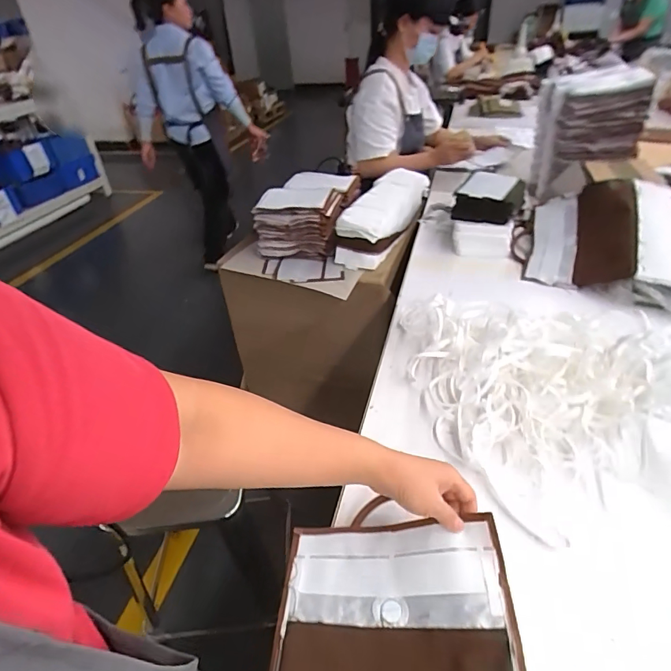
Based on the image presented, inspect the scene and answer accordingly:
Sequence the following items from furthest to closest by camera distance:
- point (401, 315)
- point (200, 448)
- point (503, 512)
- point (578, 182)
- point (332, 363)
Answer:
1. point (332, 363)
2. point (578, 182)
3. point (401, 315)
4. point (503, 512)
5. point (200, 448)

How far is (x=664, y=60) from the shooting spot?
204.1 cm

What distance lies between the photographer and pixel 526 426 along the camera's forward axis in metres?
0.593

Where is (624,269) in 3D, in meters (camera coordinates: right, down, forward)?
(0.553, -0.126, 0.843)

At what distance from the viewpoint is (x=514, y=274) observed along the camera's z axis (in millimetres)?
1026

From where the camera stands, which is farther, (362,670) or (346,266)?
(346,266)

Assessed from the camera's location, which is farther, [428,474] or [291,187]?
[291,187]

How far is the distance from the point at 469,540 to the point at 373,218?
0.811 meters

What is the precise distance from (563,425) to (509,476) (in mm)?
108

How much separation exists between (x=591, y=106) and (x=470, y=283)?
507 mm

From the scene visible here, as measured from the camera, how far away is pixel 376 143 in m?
1.685

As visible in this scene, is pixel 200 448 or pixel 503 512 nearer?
pixel 200 448

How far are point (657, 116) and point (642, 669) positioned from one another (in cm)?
229.4

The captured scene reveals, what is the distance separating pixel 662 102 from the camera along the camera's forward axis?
192.1 centimetres

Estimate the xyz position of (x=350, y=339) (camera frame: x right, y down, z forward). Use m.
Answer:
(0.040, 0.011, 1.164)

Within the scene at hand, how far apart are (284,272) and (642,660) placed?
105.0 centimetres

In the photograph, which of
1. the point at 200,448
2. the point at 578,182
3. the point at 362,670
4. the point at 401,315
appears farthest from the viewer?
the point at 578,182

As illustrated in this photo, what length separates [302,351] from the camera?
4.123 ft

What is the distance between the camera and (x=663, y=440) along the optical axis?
0.567 metres

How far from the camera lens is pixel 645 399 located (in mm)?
593

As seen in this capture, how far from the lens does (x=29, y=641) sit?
0.137m

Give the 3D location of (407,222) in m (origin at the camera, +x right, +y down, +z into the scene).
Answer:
(0.202, -0.317, 1.230)

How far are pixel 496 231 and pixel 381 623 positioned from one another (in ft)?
2.986
